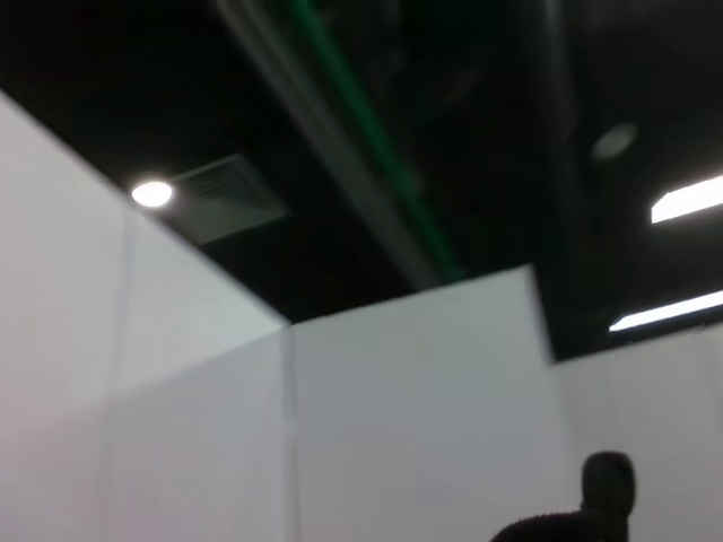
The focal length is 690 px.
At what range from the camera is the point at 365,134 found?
8.967 feet

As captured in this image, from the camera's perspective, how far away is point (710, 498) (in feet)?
4.27

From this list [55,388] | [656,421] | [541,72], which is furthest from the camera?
[541,72]

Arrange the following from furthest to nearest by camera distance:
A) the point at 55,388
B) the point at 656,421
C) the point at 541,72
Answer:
the point at 541,72
the point at 656,421
the point at 55,388

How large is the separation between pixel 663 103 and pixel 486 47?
1.19 meters

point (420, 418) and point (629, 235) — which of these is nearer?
point (420, 418)

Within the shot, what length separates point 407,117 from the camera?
2.92 metres

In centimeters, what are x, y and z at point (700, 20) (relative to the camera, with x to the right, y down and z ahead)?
(146.1, -106.9, 292.3)

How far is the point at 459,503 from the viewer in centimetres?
87.2

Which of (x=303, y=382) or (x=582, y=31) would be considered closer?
(x=303, y=382)

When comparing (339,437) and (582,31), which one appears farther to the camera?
(582,31)

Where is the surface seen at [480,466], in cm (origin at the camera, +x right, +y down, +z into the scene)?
(16.3, 24.8, 89.0)

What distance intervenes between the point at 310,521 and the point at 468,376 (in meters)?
0.28

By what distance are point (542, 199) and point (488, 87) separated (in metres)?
0.91

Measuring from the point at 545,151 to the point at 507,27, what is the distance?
80.2cm

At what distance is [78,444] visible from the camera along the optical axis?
0.58 metres

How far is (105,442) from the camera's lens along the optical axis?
0.61 metres

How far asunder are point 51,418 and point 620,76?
316.1 centimetres

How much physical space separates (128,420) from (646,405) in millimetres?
1144

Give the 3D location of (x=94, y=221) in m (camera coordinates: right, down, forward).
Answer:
(-0.250, -0.050, 0.667)

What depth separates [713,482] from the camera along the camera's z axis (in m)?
1.31

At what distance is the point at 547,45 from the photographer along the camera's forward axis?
2.73 metres

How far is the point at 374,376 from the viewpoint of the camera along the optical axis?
98.5 cm
